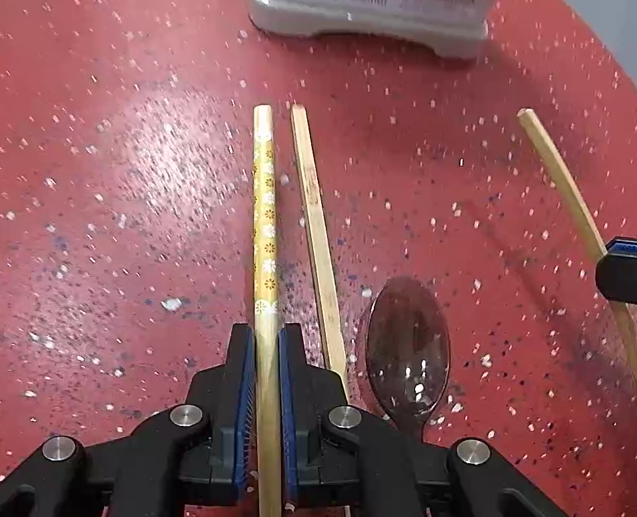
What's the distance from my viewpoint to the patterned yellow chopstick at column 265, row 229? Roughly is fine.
~0.13 m
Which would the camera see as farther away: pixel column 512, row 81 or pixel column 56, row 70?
pixel column 512, row 81
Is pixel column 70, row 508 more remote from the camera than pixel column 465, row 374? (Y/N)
N
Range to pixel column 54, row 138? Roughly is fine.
~0.16 m
